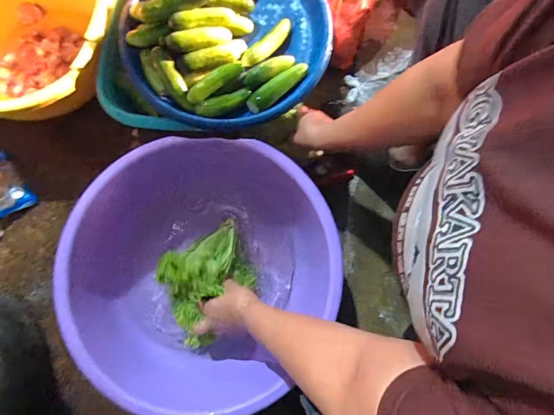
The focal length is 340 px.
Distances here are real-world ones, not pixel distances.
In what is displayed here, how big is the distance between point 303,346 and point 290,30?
547 millimetres

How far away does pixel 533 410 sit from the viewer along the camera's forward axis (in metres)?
0.17

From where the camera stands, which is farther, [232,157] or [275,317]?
[232,157]

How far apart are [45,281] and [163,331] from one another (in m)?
0.28

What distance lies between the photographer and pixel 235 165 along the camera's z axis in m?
0.60

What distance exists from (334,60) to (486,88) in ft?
1.78

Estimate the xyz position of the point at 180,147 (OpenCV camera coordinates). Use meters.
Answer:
(-0.161, -0.100, 0.552)

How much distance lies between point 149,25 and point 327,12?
316 mm

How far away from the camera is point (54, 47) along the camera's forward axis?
707 mm

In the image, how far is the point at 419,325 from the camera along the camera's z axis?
24.7cm

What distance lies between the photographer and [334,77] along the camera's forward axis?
76.5 cm

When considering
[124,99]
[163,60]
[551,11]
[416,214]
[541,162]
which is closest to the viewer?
[541,162]

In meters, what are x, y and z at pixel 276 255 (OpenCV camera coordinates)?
(-0.004, 0.095, 0.679)

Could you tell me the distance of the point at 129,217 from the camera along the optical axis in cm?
58.4

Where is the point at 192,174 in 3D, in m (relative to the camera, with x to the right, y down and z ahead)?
(-0.153, -0.059, 0.595)

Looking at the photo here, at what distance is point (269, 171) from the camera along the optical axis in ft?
2.03

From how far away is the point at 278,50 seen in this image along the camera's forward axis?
0.65m

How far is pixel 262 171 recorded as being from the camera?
24.27 inches

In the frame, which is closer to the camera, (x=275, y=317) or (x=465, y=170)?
(x=465, y=170)

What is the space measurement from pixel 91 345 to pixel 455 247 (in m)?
0.50

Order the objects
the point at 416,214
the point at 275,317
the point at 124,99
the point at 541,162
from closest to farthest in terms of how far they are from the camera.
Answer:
the point at 541,162 < the point at 416,214 < the point at 275,317 < the point at 124,99

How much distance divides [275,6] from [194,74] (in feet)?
0.72

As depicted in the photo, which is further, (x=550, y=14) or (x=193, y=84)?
(x=193, y=84)
